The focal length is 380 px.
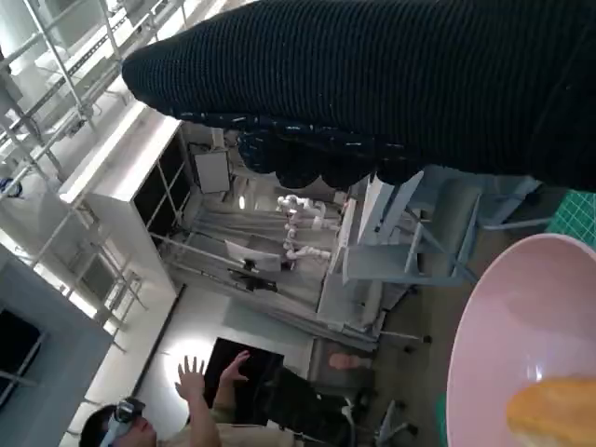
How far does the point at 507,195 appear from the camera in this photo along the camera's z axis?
1.825 metres

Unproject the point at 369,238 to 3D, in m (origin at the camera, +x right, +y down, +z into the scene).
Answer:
(0.353, 0.082, 1.831)

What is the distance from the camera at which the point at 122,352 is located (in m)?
4.067

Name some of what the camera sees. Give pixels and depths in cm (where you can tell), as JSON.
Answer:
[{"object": "person", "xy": [201, 415]}, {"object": "glove", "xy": [391, 84]}, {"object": "bowl", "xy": [521, 345], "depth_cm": 29.9}, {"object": "bread", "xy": [554, 410]}]

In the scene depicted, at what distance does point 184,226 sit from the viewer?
4591 millimetres

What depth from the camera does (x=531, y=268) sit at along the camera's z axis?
270mm

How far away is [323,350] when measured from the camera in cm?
404.0

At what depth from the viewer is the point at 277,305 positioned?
413.3 cm

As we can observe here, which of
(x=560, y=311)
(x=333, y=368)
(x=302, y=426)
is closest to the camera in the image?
(x=560, y=311)

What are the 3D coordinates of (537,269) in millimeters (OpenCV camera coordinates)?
(173, 34, 268)

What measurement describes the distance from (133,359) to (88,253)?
136.6 centimetres

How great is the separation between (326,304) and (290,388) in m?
0.771

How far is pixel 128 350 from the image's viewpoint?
13.381 ft

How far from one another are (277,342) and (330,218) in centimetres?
150.7

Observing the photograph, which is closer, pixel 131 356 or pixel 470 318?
pixel 470 318

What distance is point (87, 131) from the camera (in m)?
3.029

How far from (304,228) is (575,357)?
4.066 m

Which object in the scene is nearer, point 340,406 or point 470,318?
point 470,318
